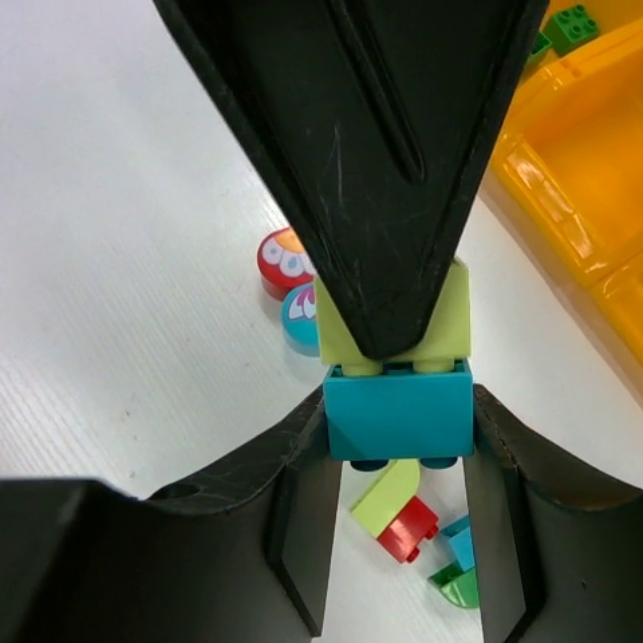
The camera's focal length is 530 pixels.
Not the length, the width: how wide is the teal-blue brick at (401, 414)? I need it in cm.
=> 2.1cm
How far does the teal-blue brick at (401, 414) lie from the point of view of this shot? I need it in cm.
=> 11.5cm
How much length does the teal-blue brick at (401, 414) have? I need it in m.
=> 0.032m
